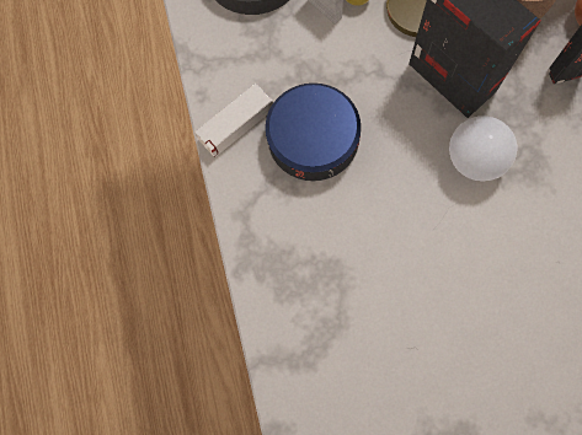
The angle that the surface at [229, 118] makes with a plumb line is 90°.
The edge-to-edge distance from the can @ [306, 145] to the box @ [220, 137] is 0.5 centimetres.
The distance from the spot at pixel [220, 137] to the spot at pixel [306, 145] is 8.0 centimetres.
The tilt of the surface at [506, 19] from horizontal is 0°.
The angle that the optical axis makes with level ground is 76°.
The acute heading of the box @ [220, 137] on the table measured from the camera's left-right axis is 41°.
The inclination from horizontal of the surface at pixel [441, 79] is 90°.
